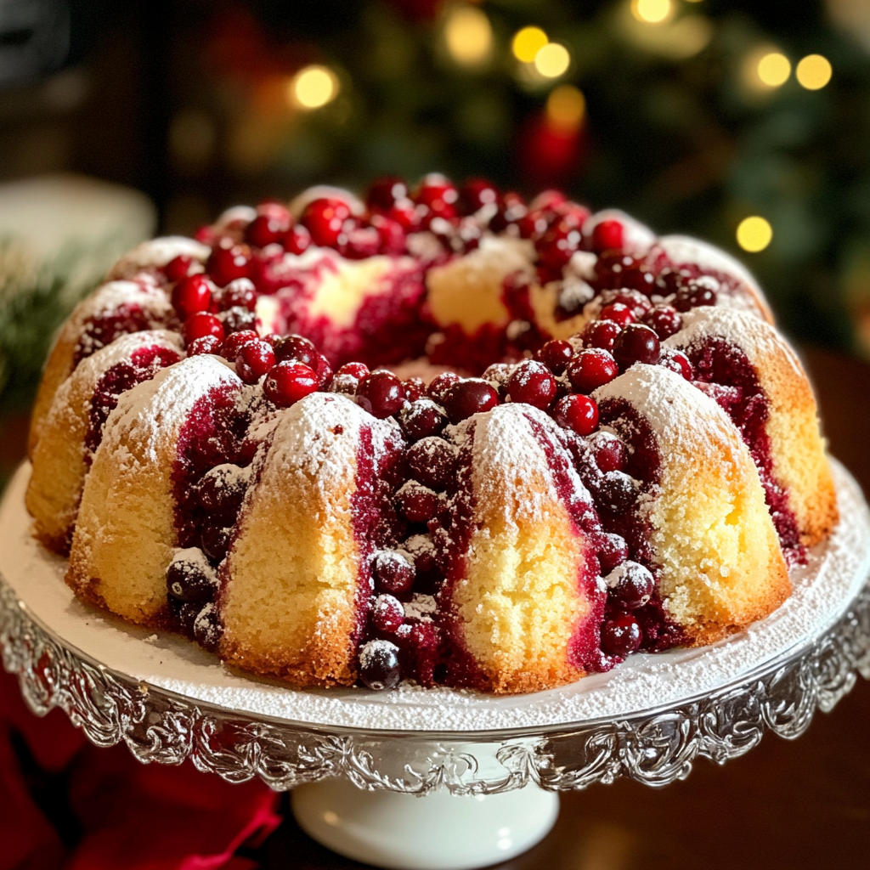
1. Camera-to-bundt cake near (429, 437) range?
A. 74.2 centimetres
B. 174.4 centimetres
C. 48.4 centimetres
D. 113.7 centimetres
C. 48.4 centimetres
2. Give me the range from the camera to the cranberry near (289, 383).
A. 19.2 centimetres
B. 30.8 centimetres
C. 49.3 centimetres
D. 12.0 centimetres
C. 49.3 centimetres
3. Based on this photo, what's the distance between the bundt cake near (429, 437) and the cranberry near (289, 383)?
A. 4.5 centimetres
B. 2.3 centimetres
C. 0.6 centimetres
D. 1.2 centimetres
A. 4.5 centimetres
